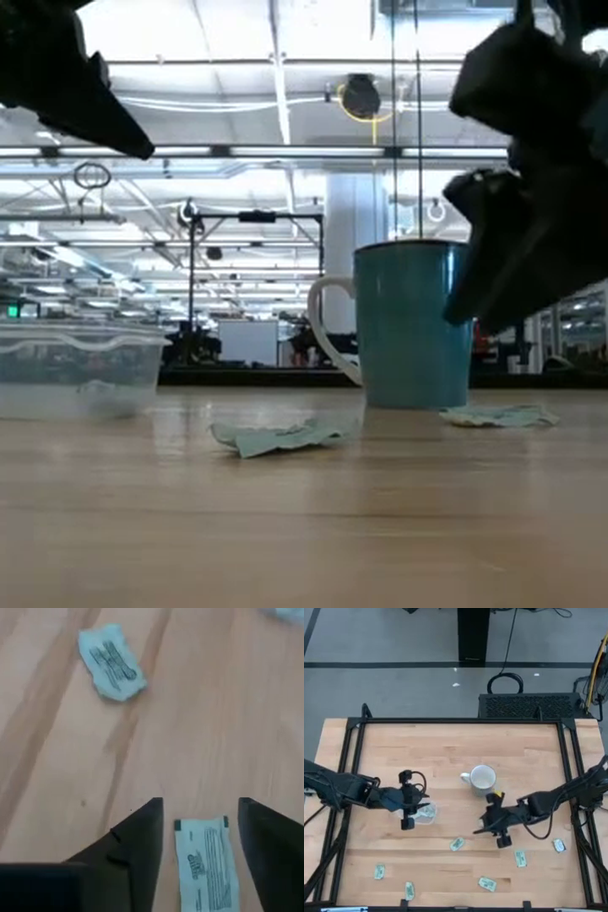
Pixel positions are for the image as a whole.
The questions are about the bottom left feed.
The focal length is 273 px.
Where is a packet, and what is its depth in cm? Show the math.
Position in the image: (205, 862)
Edges: (178, 868), (234, 863)
Span in the image = sqrt((234 - 178)^2 + (868 - 863)^2) = 56 px
Actual span ≈ 3.2 cm
Distance = focal length * actual span / span in the image = 273 * 3.2 / 56 = 15.6 cm
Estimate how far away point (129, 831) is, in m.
0.074
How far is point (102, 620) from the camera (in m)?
0.192
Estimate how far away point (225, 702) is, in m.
0.188
